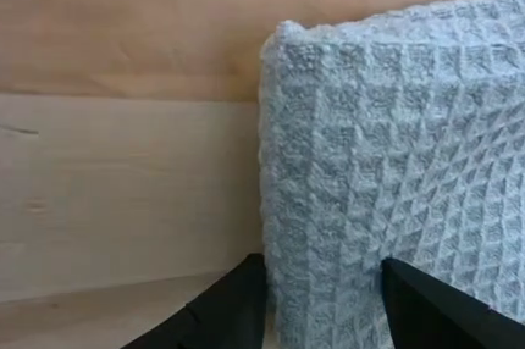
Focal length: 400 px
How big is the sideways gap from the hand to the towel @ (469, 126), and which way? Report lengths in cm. 3.2 centimeters to the right.
